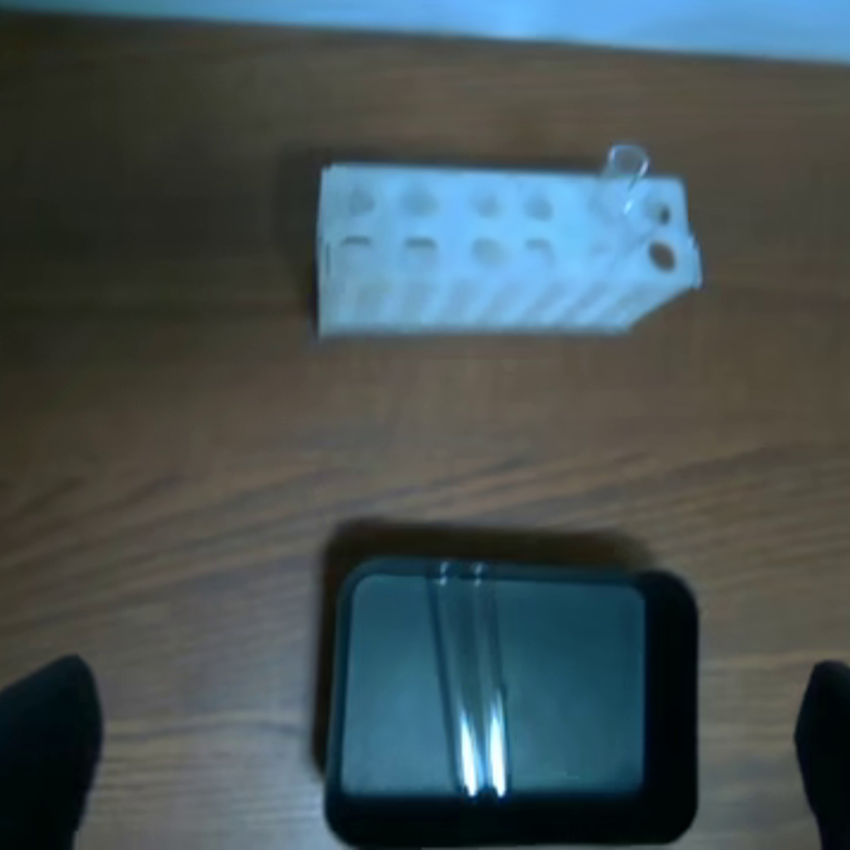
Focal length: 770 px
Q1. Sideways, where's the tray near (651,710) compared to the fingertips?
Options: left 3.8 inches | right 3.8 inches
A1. right 3.8 inches

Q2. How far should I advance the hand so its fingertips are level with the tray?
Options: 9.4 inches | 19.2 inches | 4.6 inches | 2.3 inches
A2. 9.4 inches

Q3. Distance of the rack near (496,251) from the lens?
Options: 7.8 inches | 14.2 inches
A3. 14.2 inches

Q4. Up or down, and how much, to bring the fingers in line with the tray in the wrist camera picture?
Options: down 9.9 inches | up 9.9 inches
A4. down 9.9 inches

